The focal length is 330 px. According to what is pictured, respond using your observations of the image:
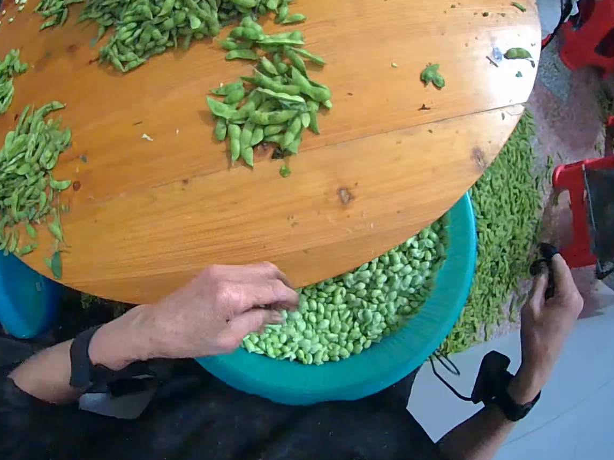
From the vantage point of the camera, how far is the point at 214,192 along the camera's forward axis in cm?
33.2

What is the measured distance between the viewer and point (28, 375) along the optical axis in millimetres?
211

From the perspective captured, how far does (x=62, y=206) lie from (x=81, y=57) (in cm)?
23.6

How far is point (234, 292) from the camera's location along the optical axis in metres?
0.239

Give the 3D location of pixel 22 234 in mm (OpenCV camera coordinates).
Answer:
(-397, 21, 338)

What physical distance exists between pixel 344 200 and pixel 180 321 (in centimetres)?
19.0

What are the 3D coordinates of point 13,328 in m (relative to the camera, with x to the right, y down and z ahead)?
(-1.151, 0.468, 0.901)

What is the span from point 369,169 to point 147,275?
26.4cm

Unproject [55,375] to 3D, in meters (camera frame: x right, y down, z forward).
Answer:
(-0.214, 0.144, 0.212)

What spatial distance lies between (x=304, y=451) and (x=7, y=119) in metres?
0.639

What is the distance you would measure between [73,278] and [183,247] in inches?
6.40

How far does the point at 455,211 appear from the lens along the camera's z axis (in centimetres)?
39.9

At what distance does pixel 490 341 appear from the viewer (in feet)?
3.451

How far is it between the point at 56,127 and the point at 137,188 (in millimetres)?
181

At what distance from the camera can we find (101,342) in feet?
0.746

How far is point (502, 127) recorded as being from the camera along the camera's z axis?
32.2 cm

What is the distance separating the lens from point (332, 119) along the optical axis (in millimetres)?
330

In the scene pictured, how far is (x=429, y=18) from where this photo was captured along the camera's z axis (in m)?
0.330
